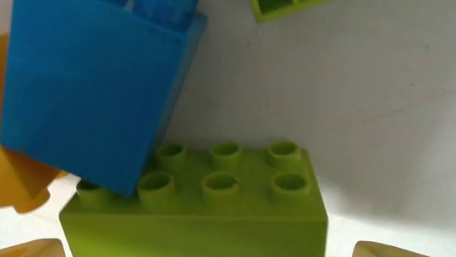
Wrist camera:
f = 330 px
In the frame, the blue brick at (x=101, y=52) relative to the lime green lego at (x=233, y=210) is on the left.
Toward the lime green lego at (x=233, y=210), the blue brick at (x=101, y=52) must move in the image in this vertical direction: down.
